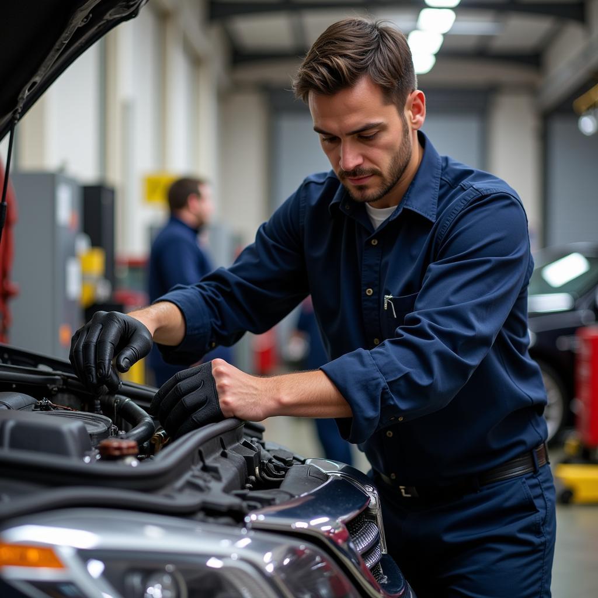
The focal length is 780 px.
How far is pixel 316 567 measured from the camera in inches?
40.6

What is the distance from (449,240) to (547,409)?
15.8 feet

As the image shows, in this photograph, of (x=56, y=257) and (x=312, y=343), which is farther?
(x=312, y=343)

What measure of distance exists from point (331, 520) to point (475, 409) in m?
0.50

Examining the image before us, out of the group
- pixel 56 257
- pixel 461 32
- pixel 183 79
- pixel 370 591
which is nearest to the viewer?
pixel 370 591

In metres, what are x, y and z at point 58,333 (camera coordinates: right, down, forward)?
(-1.24, 0.18, 4.04)

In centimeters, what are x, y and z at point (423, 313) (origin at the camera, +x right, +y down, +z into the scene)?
(21, 2, 134)

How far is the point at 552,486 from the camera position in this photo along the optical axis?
164 cm

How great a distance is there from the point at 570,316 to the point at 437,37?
630 cm

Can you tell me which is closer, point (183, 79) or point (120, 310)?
point (120, 310)

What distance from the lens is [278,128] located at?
1488 cm

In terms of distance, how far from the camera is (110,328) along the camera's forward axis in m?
1.53

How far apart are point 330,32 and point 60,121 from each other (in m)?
5.36

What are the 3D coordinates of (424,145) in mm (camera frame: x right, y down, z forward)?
(272, -332, 1691)

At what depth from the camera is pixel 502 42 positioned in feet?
45.8

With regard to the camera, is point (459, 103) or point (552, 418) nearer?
point (552, 418)

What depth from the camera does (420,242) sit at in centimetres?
159

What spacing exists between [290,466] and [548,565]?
57cm

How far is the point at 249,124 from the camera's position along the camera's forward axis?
14.8 m

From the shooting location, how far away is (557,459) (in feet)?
18.7

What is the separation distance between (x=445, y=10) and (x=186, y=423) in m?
9.98

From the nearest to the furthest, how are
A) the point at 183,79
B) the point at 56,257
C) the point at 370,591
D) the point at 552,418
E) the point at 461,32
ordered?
the point at 370,591 < the point at 56,257 < the point at 552,418 < the point at 183,79 < the point at 461,32

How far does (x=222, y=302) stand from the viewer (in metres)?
1.83
